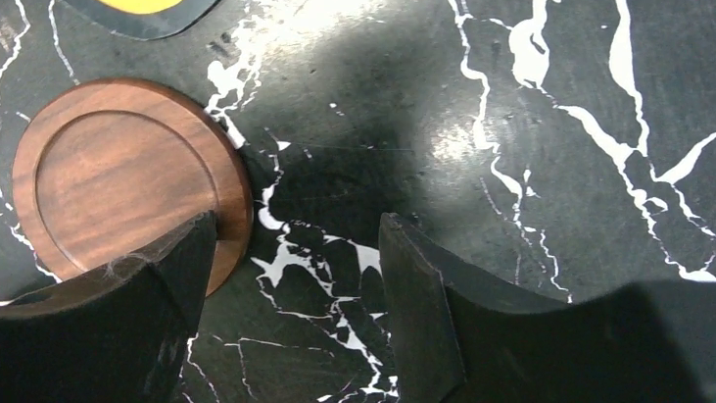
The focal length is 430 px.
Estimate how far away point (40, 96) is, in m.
0.152
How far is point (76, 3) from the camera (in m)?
0.141
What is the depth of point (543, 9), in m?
0.130
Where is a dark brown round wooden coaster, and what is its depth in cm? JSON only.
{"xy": [127, 163], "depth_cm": 15.0}
